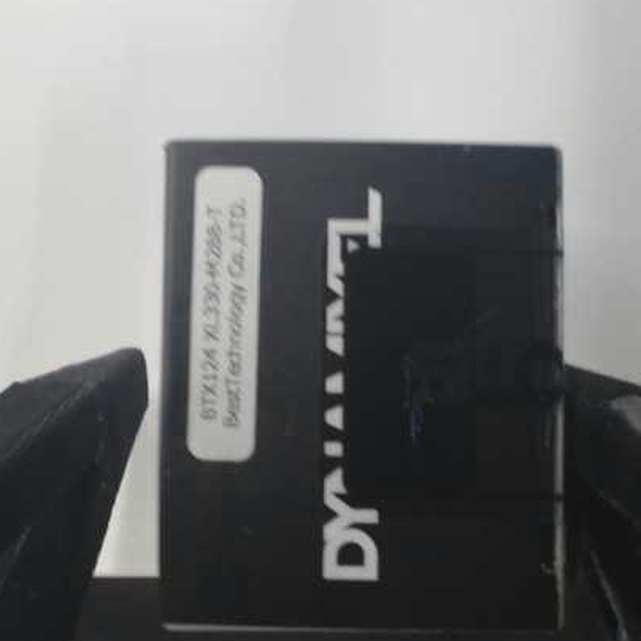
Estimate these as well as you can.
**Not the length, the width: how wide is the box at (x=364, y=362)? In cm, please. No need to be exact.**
Probably around 5 centimeters.

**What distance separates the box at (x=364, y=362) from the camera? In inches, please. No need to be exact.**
I'd estimate 5 inches.

